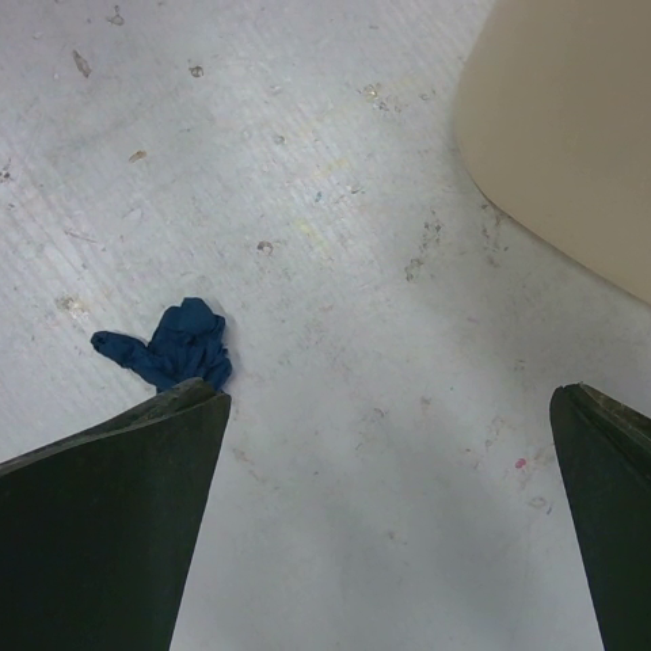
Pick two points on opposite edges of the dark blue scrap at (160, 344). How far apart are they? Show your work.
Real size ~ 5.0 cm
Edge pixels: (94, 346), (224, 343)
Apparent size = sqrt((224 - 94)**2 + (346 - 343)**2) = 130 px
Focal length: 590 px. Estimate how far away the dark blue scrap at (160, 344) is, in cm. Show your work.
Distance from the camera = focal length * real size / apparent size = 590 * 5.0 / 130 = 22.7 cm
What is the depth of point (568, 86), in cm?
15.5
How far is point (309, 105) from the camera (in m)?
0.251
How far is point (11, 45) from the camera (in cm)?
23.1
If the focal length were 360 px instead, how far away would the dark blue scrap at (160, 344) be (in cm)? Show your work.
Distance from the camera = focal length * real size / apparent size = 360 * 5.0 / 130 = 13.8 cm
